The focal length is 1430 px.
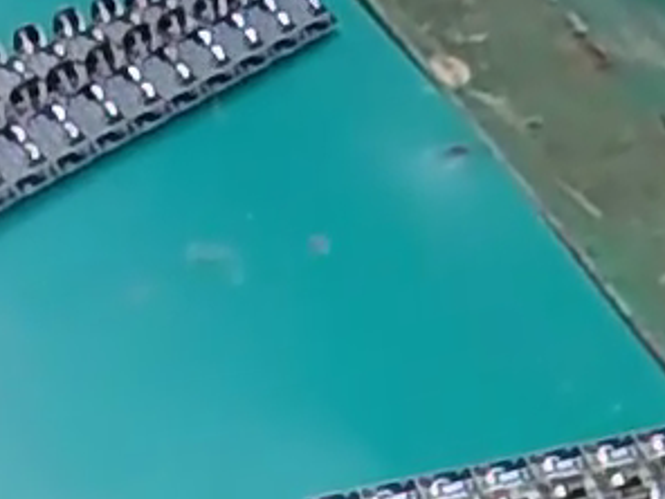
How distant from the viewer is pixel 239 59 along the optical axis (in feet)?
1.131

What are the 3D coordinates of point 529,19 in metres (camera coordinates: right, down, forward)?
(0.051, -0.060, 0.372)

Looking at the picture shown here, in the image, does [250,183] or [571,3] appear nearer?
[250,183]

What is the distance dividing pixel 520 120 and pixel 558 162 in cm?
1.4

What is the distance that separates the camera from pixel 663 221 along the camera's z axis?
1.060 ft

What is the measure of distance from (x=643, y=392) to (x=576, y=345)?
1.7 centimetres

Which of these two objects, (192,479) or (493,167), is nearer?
(192,479)

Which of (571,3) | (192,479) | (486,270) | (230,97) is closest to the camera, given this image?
(192,479)

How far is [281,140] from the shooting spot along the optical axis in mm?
329

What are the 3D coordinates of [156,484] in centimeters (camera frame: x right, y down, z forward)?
(-3.2, 4.3, 26.4)

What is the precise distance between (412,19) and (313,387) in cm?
11.9

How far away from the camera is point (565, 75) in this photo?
356mm

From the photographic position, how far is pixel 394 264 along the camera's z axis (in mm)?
309

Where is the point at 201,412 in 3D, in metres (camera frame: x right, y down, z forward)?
(-0.025, 0.031, 0.276)

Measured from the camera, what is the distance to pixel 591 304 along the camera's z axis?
0.305 meters

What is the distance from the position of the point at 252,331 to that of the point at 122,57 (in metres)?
0.079

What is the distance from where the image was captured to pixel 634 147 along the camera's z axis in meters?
0.341

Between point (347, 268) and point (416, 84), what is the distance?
5.8 centimetres

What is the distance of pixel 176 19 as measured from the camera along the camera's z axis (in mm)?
341

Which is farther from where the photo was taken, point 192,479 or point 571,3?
point 571,3

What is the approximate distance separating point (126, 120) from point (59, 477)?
93 millimetres

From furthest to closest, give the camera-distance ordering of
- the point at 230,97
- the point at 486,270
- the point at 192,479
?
the point at 230,97
the point at 486,270
the point at 192,479

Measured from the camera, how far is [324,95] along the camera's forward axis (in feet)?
1.119
